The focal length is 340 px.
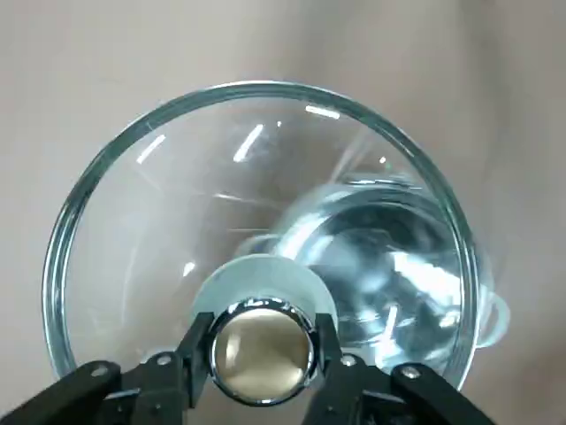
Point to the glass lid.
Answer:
(160,195)

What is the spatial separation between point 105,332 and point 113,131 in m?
0.333

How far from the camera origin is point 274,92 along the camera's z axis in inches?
7.61

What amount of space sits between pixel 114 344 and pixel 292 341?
152 millimetres

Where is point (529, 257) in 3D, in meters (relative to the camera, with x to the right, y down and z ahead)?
(0.360, 0.059, 0.501)

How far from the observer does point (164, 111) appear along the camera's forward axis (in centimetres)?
18.6

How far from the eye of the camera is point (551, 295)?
50.9cm

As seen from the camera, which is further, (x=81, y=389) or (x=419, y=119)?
(x=419, y=119)

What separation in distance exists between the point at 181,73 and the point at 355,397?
46.8 cm

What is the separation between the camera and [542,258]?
0.501m

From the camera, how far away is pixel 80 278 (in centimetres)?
19.8

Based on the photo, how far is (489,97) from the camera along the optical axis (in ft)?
1.542

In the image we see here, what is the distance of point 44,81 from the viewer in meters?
0.454

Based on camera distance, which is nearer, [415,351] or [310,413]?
[310,413]

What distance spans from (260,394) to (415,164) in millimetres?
147

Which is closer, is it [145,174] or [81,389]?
[81,389]

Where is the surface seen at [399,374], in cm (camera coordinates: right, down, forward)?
(3.3, 4.6, 9.9)

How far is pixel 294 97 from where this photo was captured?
19.6cm
